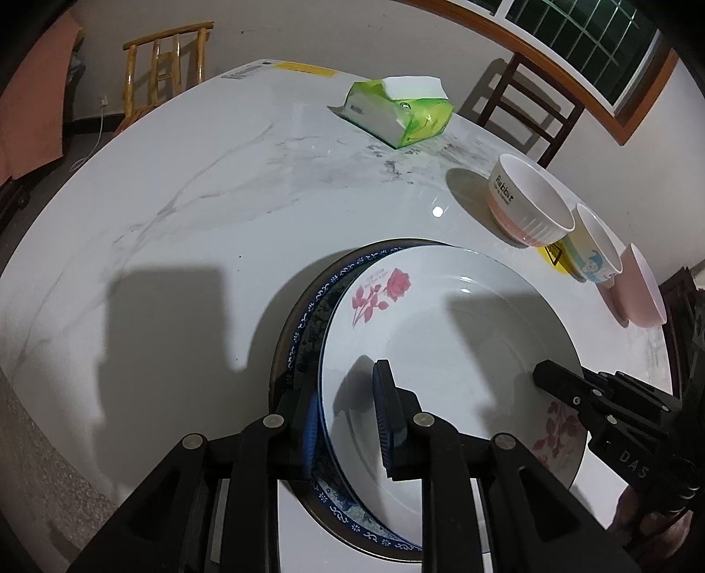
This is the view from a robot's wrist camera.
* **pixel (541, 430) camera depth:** 12.7 cm.
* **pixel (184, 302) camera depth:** 14.9 cm.
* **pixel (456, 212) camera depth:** 25.4 cm.
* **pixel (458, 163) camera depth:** 31.5 cm.
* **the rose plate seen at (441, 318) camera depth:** 15.9 cm.
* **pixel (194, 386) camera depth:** 12.9 cm.
